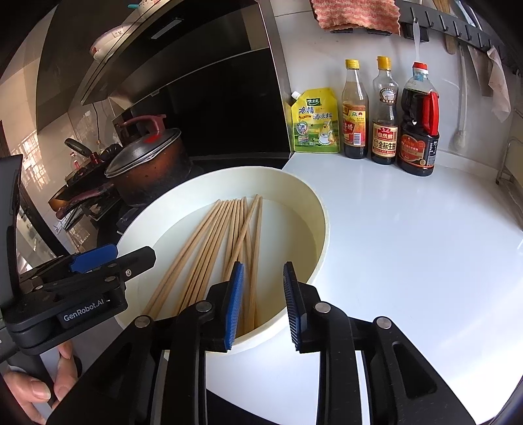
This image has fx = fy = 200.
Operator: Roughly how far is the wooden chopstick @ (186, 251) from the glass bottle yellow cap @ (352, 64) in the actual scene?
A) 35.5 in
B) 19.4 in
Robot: B
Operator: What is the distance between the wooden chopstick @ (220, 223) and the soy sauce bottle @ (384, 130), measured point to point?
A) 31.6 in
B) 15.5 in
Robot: B
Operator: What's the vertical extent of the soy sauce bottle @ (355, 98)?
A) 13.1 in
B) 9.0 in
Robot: B
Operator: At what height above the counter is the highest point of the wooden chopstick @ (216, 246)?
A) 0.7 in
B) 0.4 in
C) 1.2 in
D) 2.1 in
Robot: C
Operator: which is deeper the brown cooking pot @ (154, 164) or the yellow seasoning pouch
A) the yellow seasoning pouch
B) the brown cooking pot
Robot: A
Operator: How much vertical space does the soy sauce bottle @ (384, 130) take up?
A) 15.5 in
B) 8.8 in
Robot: B
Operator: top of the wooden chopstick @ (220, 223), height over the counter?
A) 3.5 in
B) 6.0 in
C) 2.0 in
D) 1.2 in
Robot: D
